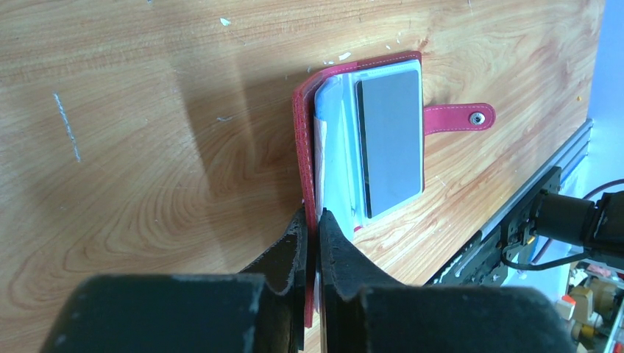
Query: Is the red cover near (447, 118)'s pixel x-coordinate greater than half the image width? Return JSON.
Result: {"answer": "yes"}
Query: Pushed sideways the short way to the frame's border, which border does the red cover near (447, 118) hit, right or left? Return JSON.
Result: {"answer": "right"}
